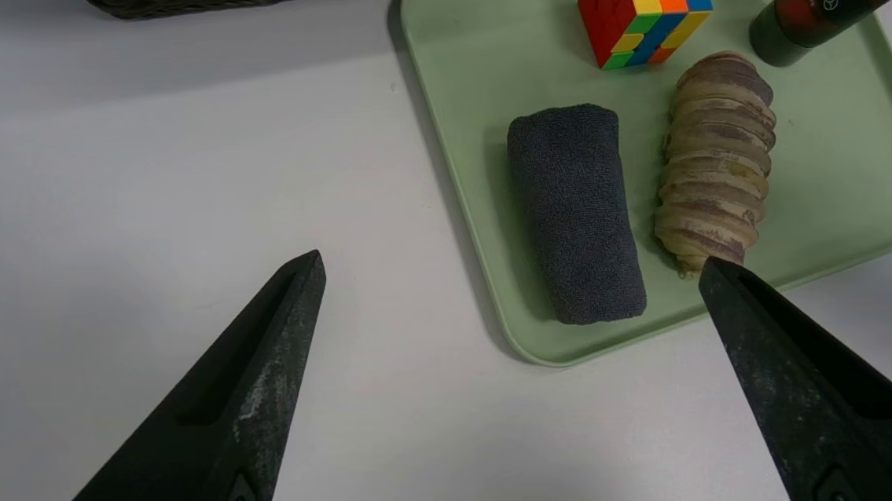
### Taking the cloth at <564, 138> as the fixed target, in which direction, right or left, must the tray at <861, 195> travel within the frame?
left

### The multicoloured plastic puzzle cube at <638, 28>: which way does the tray at <861, 195> have to move to get there, right or left?
left

### Is a finger opening of 40 mm too small for the cloth at <564, 138>? Reply YES or NO.
YES

### Does the multicoloured plastic puzzle cube at <638, 28> need to move down or up in the image so that it reaches the cloth at <564, 138>?
down

### Ignoring left and right, is the tray at <861, 195> up or down from the multicoloured plastic puzzle cube at <638, 28> in the picture?
down

